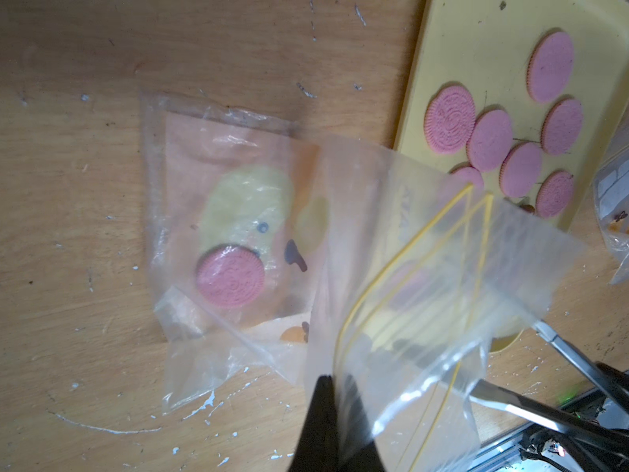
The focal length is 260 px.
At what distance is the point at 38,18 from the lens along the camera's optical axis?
12.0cm

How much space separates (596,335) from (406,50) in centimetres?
53.4

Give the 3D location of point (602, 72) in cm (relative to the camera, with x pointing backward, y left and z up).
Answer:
(-21.9, -25.4, 13.6)

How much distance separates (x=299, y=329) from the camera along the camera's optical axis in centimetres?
21.5

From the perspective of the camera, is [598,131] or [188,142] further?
[598,131]

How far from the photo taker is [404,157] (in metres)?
0.188

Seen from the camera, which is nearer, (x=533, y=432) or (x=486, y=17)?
(x=486, y=17)

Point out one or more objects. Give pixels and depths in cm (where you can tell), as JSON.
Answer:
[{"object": "clear resealable bag", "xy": [414, 253]}, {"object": "tray", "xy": [472, 52], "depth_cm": 17.9}]

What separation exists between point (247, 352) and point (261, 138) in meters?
0.151

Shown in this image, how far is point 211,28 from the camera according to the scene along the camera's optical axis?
13.7cm

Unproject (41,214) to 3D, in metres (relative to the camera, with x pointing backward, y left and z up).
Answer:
(-0.143, 0.139, 0.010)

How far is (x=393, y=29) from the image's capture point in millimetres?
160

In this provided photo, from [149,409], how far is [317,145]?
0.217 m

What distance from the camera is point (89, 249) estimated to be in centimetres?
15.5

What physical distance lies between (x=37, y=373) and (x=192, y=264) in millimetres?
108

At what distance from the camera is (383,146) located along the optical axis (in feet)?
0.600

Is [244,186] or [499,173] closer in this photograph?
[244,186]

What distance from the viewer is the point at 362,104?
6.72 inches
